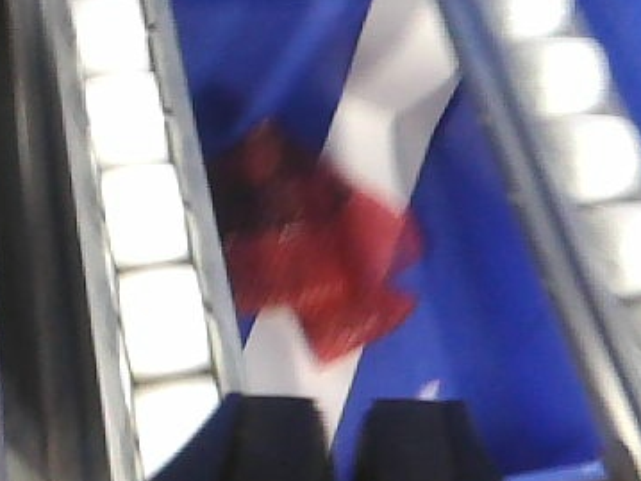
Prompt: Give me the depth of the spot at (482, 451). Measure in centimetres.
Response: 10.7 cm

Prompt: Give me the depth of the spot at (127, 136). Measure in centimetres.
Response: 29.2 cm

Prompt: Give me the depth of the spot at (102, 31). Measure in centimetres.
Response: 31.7 cm

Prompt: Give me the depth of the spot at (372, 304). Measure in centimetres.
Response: 83.1 cm

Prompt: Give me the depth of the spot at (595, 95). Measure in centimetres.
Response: 29.8 cm

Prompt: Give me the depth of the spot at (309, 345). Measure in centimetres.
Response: 79.8 cm

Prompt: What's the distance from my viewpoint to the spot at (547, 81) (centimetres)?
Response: 30.2 cm

